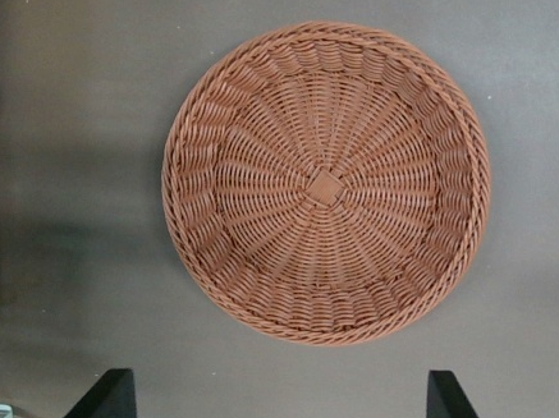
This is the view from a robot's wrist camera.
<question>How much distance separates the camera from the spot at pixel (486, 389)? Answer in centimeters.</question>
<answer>52.3cm</answer>
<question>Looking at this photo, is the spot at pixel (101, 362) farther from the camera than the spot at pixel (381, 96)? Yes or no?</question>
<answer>yes</answer>
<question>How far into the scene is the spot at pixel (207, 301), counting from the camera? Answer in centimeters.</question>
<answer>54.1cm</answer>
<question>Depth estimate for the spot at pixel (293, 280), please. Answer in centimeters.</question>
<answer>50.8cm</answer>
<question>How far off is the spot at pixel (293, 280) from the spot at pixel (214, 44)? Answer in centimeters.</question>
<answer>24.4cm</answer>
